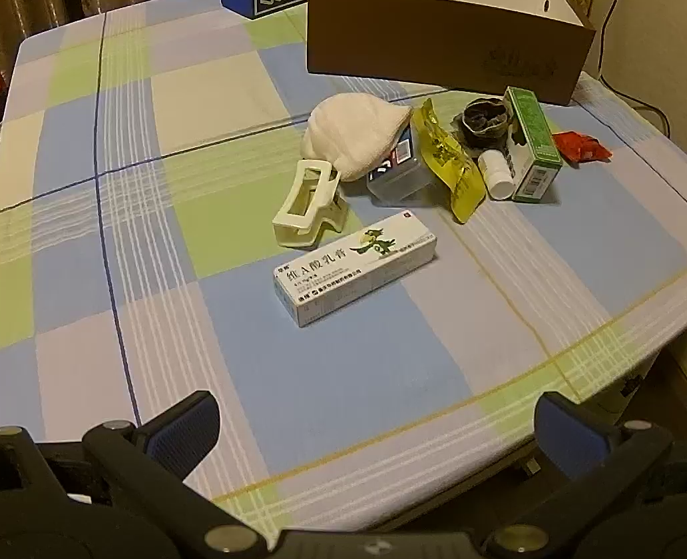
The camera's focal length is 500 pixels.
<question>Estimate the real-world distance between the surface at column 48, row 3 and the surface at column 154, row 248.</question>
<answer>About 145.5cm, straight-line.</answer>
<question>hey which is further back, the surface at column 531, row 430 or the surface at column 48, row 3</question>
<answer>The surface at column 48, row 3 is the farther one.</answer>
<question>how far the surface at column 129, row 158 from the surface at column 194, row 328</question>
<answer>I'd say 23.0cm.</answer>
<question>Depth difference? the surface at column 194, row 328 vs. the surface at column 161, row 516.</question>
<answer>29.2cm more distance.</answer>
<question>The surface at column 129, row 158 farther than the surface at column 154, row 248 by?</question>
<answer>7.1cm.</answer>
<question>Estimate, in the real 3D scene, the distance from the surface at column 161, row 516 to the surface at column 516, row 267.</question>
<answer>I'd say 38.4cm.</answer>
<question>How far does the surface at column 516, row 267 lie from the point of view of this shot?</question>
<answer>Around 40.5cm.</answer>
